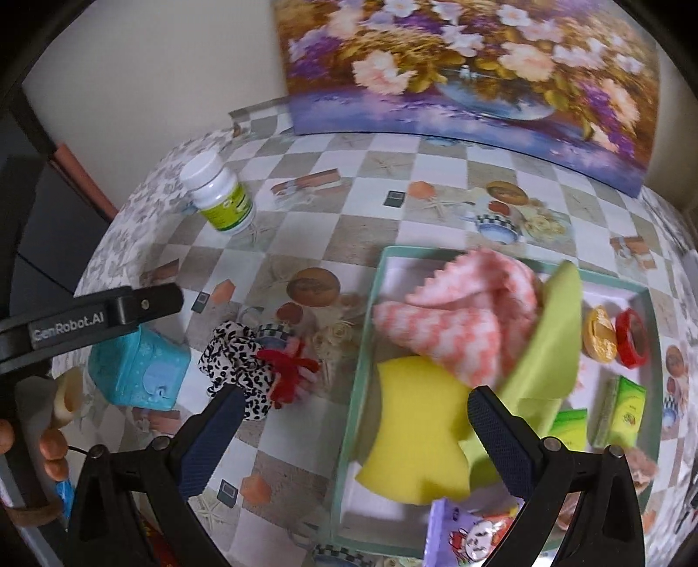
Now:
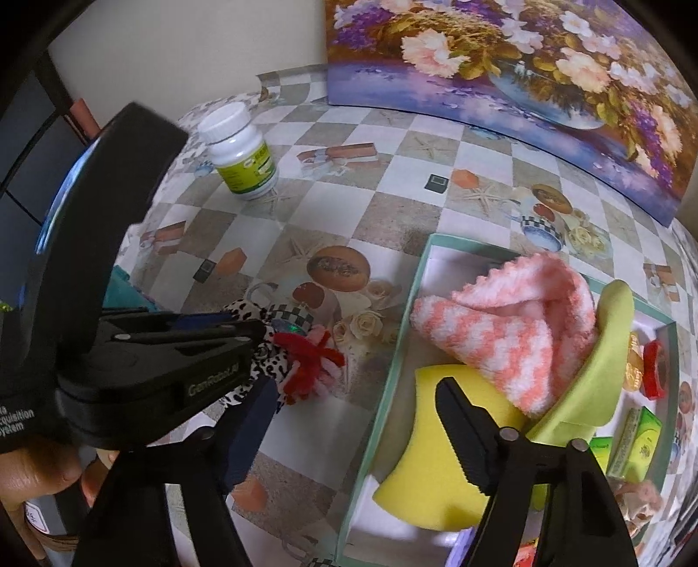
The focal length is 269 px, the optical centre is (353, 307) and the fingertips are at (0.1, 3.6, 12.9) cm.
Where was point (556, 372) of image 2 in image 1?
[506, 352]
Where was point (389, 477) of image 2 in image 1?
[368, 460]
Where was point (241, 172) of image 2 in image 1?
[222, 212]
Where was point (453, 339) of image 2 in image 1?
[406, 335]
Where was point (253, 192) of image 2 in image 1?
[235, 228]
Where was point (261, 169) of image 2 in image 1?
[239, 207]
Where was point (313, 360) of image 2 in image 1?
[291, 369]
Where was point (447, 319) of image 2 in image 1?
[398, 318]
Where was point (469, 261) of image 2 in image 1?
[425, 265]
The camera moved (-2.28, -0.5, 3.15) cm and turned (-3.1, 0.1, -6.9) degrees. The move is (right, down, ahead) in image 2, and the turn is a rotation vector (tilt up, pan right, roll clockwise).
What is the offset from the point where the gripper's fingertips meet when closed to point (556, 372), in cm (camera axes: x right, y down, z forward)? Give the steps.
Same point in image 1: (506, 352)
Lens distortion: too large to triangulate
Depth by eye ≈ 11.2 cm
Right of the camera ≈ 11.0 cm
Down from the camera ≈ 3.6 cm
Offset = (right, down, depth) - fingertips = (11.0, 3.6, 11.2) - (0.1, 3.6, 12.9) = (10.9, 0.0, -1.7) cm
Between the fingers? no
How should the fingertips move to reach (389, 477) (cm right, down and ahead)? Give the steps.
Same point in image 1: (368, 460)
Lens distortion: too large to triangulate
Depth by eye ≈ 12.4 cm
Right of the camera ≈ 2.0 cm
Down from the camera ≈ 9.2 cm
Offset = (right, down, depth) - fingertips = (2.0, 9.2, 12.4) - (0.1, 3.6, 12.9) = (1.9, 5.6, -0.5) cm
Between the fingers? no
